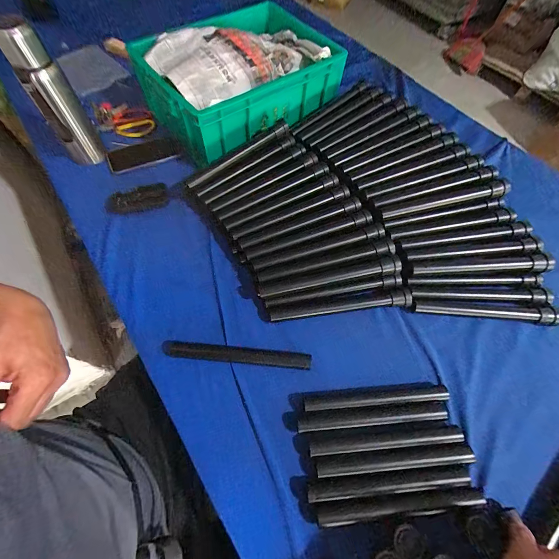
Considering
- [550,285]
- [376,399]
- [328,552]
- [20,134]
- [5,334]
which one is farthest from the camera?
[20,134]

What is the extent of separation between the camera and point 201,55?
55.8 cm

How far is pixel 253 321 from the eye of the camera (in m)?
0.489

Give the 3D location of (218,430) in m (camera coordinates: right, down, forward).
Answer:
(-0.088, 0.220, 0.414)

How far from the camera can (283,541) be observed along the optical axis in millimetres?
355

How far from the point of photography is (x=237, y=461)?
39.8cm

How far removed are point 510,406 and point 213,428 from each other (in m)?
0.452

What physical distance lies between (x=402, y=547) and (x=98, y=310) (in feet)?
3.859

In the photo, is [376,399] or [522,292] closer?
[376,399]

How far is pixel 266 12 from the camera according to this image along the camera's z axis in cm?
74.0

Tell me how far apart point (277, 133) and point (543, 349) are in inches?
24.57

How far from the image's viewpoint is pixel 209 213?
0.549 metres

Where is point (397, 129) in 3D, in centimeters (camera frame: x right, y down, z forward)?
(25.7, -32.9, 62.3)

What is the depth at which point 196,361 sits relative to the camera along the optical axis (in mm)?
448

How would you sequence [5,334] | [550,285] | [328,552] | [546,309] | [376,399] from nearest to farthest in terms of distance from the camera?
[5,334] < [328,552] < [376,399] < [546,309] < [550,285]

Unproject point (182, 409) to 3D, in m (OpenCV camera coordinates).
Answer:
(-0.145, 0.194, 0.426)

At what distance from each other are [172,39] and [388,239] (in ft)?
1.978

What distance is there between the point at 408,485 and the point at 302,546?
0.155m

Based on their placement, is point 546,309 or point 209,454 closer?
point 209,454

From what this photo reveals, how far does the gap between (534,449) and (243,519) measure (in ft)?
1.378

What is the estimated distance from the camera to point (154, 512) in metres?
0.385

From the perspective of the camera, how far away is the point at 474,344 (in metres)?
0.482

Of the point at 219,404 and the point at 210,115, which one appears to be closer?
the point at 219,404
